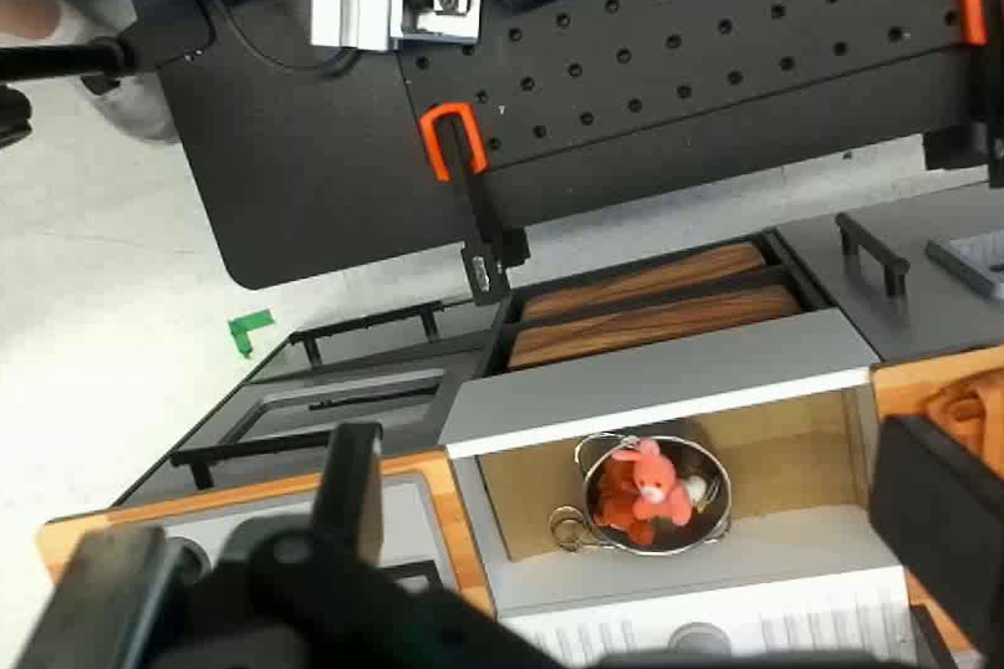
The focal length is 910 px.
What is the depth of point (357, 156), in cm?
51.5
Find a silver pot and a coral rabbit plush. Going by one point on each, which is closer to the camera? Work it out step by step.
Silver pot: pixel (579, 532), depth ≈ 84.1 cm
Coral rabbit plush: pixel (662, 493), depth ≈ 75.5 cm
Compare the depths: 75.5 < 84.1
Answer: coral rabbit plush
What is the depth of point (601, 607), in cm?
76.5
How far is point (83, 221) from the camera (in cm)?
133.4
